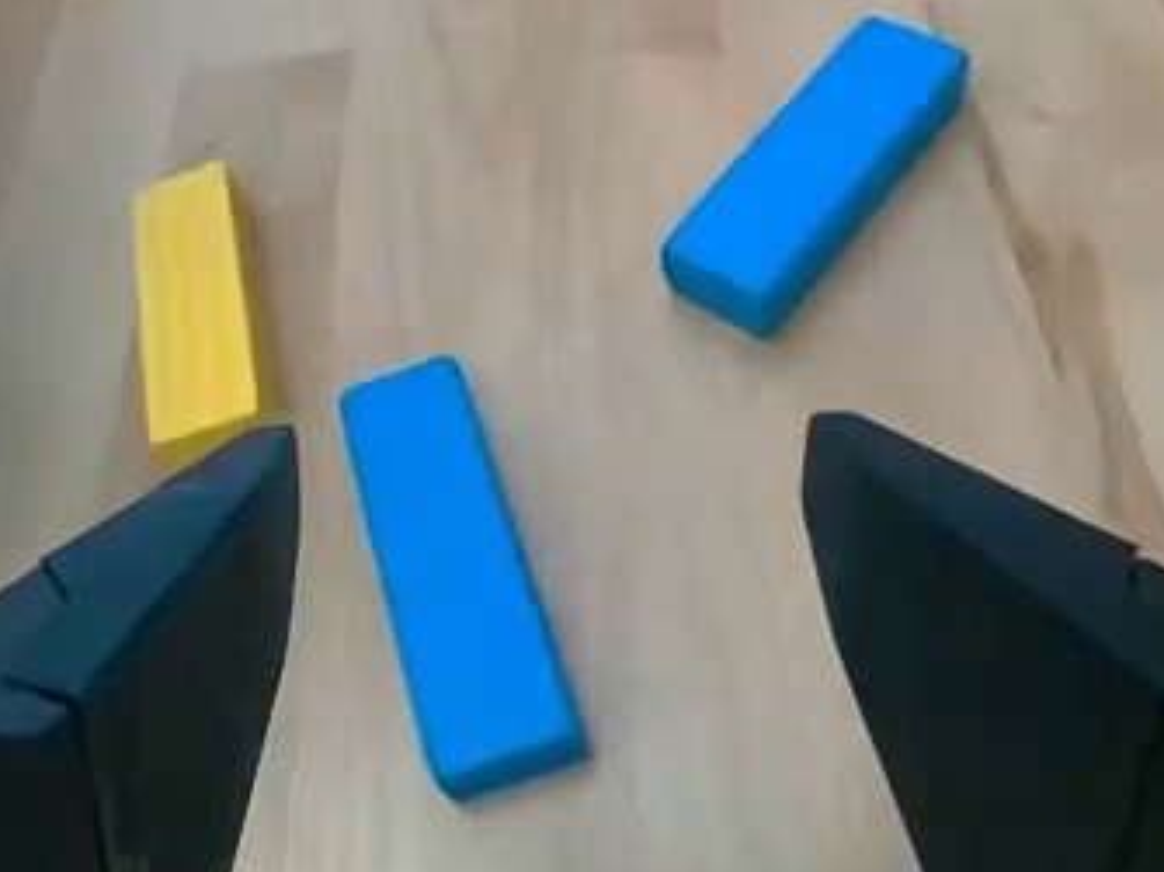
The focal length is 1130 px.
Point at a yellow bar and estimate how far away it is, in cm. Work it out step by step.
Location: (196, 303)
Endpoints: (136, 319), (257, 307)
Size in the image = √((257 - 136)² + (319 - 307)²) = 122 px
True size ≈ 2.7 cm
Depth = focal length · true size / size in the image = 1130 · 2.7 / 122 = 25.0 cm
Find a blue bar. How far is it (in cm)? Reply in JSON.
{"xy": [456, 571], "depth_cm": 19.1}
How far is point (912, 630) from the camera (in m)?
0.085
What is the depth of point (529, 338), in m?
0.231
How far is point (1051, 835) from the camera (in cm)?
6.9
